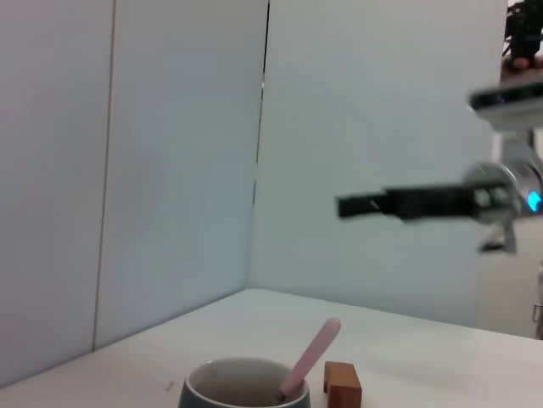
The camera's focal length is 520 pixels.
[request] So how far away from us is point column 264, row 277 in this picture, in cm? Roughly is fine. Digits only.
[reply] 98
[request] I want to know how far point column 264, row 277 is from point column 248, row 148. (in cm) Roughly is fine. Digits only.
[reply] 25
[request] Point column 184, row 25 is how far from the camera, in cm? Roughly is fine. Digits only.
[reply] 70
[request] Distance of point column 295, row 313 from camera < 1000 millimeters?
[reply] Yes
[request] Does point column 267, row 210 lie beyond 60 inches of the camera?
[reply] No
